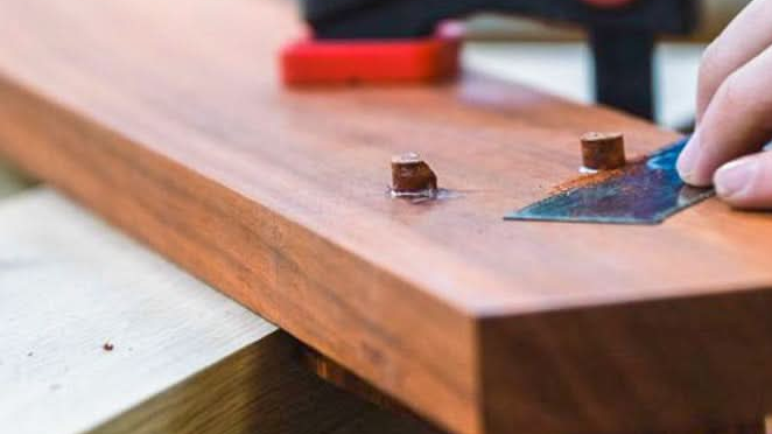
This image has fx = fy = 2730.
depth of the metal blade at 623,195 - 58.7 cm
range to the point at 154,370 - 57.7 cm
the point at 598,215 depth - 57.2 cm
